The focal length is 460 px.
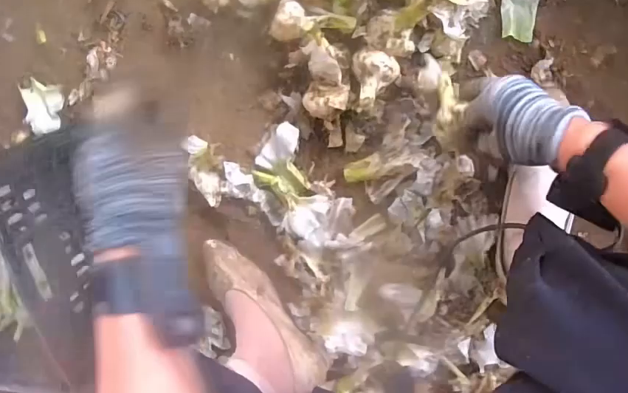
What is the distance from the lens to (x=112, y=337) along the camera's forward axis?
0.889 ft

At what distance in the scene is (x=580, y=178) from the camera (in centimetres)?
30.7

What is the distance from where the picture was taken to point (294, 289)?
0.587m

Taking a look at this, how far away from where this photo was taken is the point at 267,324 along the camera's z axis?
1.688ft

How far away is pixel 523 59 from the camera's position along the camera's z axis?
43.9 centimetres

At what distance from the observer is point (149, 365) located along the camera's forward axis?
27.3cm

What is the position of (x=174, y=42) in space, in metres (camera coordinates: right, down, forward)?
(-0.174, -0.189, 0.518)

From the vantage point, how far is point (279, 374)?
49.7 cm

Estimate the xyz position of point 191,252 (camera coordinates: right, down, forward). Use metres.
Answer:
(-0.162, 0.068, 0.578)

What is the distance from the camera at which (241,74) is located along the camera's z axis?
52.2 cm

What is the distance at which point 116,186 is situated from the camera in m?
0.288

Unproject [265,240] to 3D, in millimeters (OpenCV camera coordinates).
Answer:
(-60, 53, 557)
